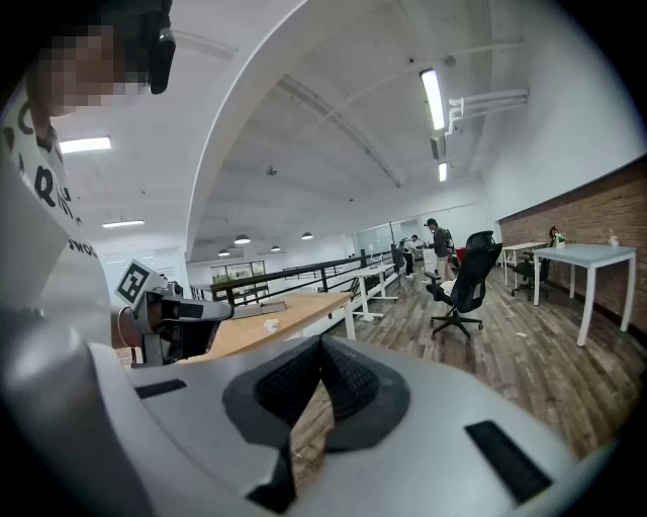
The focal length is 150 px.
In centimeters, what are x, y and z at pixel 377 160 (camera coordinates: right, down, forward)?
(141.8, -261.6, 344.0)

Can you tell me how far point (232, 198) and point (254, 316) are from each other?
4.303 m

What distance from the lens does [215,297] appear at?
48.01 inches

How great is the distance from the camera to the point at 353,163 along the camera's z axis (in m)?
3.649

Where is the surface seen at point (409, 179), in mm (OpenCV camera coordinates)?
(3145, -2937, 4717)

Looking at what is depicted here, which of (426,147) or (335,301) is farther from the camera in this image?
(426,147)

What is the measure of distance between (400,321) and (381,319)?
31.4 cm

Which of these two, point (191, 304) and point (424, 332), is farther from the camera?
point (424, 332)

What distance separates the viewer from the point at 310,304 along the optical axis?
3.670ft

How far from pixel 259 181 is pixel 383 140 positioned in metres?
3.206

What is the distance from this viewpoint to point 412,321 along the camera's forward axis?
192.3 centimetres

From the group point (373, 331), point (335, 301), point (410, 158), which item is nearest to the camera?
point (335, 301)

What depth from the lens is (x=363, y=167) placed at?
12.756 ft

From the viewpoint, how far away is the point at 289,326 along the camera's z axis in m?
0.762

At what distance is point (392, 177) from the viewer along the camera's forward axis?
443.6cm

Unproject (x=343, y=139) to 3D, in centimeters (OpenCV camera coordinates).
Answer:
(42.4, -256.0, 273.4)

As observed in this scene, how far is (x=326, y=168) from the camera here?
372.3 centimetres

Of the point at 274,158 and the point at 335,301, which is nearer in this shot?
the point at 335,301

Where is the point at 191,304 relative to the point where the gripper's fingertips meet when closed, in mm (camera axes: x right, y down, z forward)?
(-171, 7, 57)

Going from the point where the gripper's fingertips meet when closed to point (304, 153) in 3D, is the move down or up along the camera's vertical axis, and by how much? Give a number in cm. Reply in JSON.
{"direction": "up", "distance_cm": 244.9}

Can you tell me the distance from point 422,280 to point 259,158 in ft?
17.502

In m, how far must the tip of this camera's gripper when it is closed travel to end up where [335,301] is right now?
1.044

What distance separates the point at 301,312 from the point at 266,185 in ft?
13.316

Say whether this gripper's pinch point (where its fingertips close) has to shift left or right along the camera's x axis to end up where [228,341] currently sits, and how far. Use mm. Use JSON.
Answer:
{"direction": "left", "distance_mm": 462}

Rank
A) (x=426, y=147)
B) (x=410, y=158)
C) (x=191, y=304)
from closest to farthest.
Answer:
(x=191, y=304) → (x=426, y=147) → (x=410, y=158)

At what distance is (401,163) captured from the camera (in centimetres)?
369.8

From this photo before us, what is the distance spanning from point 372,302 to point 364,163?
11.878 feet
